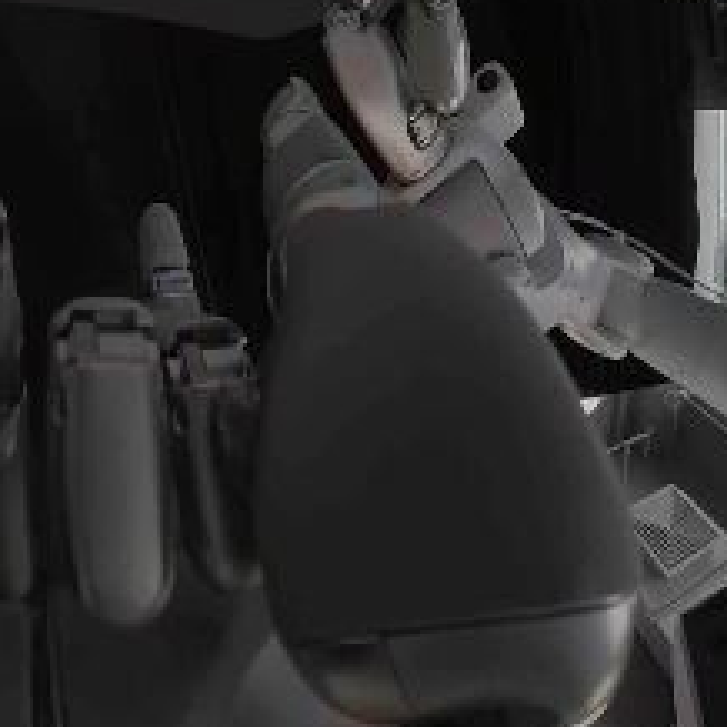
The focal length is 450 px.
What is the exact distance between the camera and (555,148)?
1325 millimetres

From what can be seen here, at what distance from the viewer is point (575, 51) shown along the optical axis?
120.4cm

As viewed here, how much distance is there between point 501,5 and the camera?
1146mm

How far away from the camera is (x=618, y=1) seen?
1.136m

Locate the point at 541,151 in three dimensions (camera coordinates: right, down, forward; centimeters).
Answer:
(58.7, -51.4, 133.2)

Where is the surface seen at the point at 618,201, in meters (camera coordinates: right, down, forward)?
(0.870, -0.393, 1.367)

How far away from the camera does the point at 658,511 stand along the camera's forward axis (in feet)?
8.258

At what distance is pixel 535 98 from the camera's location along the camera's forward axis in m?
1.266

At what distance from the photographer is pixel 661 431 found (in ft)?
9.009

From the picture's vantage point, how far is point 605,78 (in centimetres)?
122.6

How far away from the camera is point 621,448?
9.265 ft
